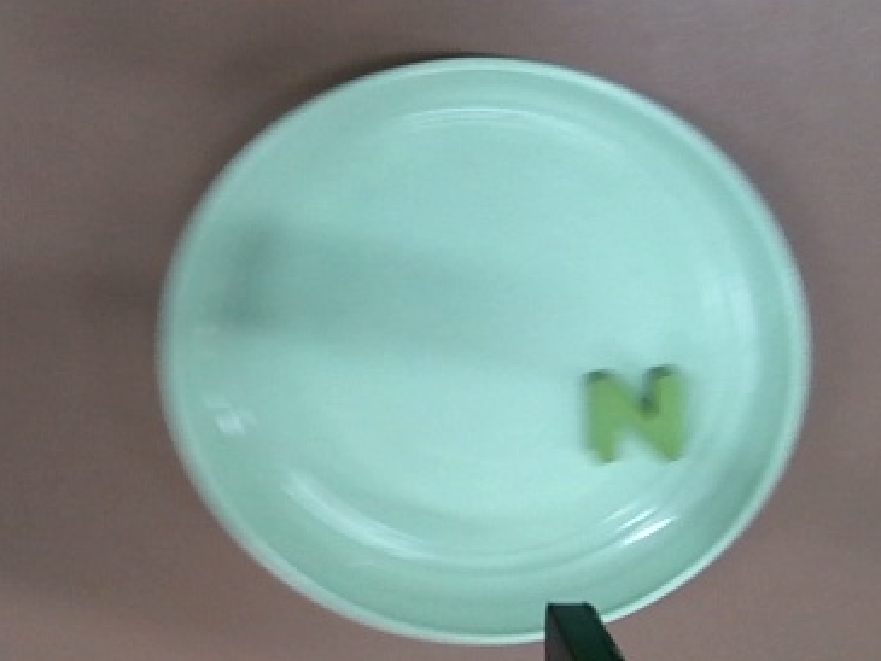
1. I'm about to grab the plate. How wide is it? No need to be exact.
20 cm
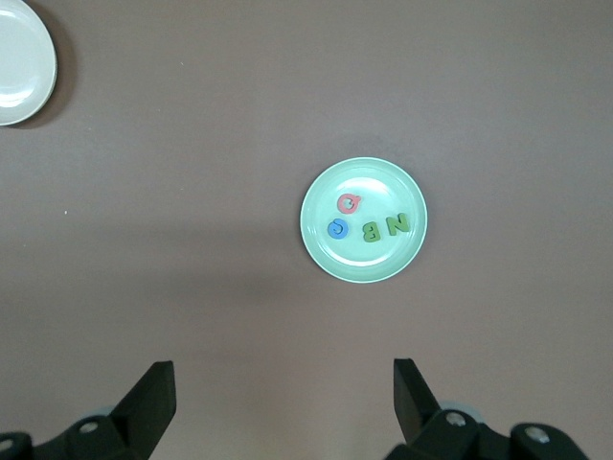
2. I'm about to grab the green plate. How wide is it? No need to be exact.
20 cm
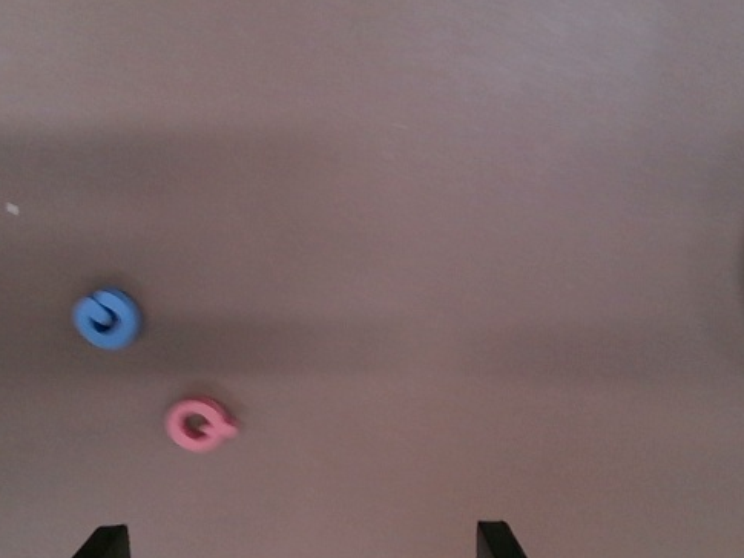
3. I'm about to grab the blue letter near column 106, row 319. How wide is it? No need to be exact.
4 cm
